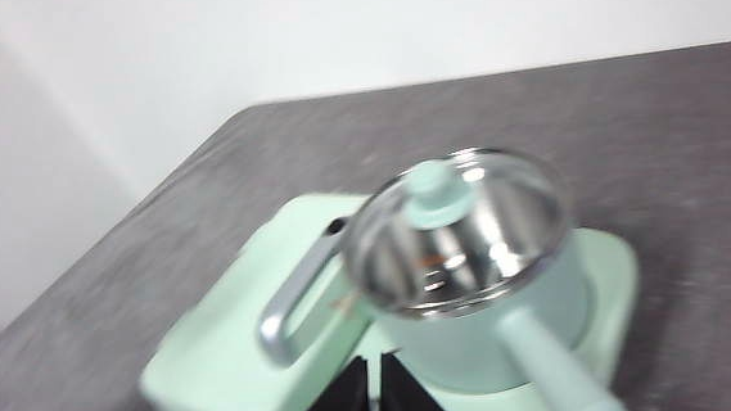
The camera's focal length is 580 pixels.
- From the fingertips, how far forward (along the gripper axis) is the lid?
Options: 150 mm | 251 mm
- 251 mm
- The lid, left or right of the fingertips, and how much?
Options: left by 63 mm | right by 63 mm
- right by 63 mm
